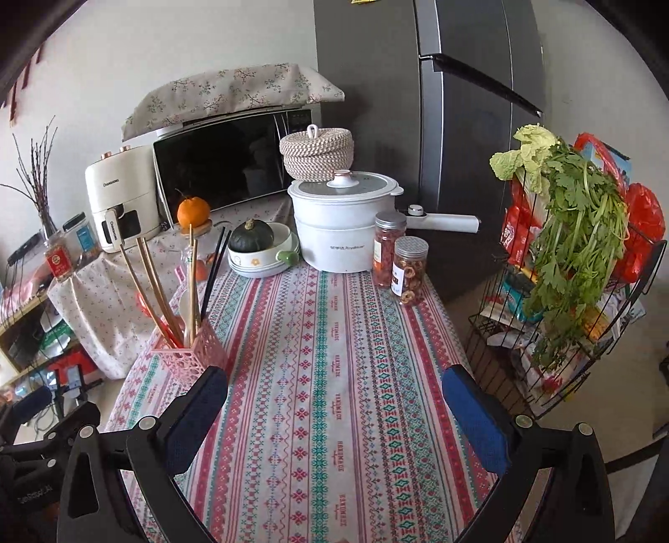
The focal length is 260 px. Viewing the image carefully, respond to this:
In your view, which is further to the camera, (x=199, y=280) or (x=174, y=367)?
(x=199, y=280)

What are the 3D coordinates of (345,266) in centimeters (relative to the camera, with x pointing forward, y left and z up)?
(52.4, -1.8, 5.6)

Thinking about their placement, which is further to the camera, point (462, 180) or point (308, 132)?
point (462, 180)

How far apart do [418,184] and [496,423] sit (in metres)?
0.666

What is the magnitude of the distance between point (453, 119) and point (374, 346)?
0.552m

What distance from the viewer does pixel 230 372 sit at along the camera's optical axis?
365 mm

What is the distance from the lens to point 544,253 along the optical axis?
0.672 feet

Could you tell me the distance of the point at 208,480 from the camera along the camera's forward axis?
226 millimetres

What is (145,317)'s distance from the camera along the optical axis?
0.669m

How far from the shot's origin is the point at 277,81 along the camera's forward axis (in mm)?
484

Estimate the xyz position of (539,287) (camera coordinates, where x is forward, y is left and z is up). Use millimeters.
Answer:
(221, -225, 7)

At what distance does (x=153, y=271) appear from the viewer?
300 mm

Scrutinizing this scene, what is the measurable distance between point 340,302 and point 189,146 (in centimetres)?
53.6

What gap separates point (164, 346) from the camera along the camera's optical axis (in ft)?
0.994

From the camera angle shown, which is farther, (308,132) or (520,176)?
(308,132)

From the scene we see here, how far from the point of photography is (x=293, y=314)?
0.464 meters

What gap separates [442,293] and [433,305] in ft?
1.325
